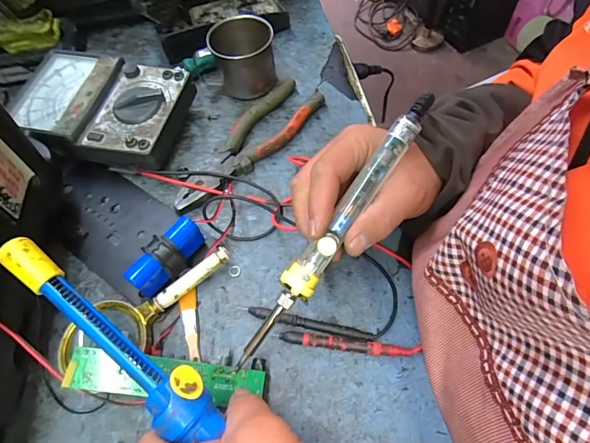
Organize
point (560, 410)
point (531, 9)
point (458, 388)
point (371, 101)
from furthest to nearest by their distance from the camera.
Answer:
point (531, 9) > point (371, 101) > point (458, 388) > point (560, 410)

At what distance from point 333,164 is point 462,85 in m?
1.564

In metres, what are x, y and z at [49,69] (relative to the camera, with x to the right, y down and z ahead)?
(-0.262, -0.162, 0.411)

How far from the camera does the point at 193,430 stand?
8.43 inches

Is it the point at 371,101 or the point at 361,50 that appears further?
the point at 361,50

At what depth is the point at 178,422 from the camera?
213 millimetres

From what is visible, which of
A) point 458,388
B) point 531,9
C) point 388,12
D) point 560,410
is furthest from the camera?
point 388,12

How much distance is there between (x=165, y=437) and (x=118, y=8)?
1.661 ft

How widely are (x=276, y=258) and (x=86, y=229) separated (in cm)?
18.1

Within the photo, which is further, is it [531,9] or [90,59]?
[531,9]

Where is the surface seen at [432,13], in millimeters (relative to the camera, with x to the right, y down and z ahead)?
(570, -861, 1576)

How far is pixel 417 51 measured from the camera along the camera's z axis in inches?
65.57

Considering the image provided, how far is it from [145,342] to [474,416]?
0.767 ft

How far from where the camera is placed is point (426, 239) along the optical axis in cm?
29.0

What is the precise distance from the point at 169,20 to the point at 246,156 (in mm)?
211

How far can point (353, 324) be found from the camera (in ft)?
1.009

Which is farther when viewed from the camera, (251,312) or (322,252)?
(251,312)

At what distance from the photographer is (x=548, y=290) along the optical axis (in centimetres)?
13.9

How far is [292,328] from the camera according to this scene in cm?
30.6

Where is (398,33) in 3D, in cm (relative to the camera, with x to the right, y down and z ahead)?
(47.1, -85.2, 172.9)

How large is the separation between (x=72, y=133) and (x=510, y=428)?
40.5 centimetres

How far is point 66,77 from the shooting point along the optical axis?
1.333 feet

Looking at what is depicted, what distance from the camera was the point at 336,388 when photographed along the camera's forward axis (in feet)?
0.939
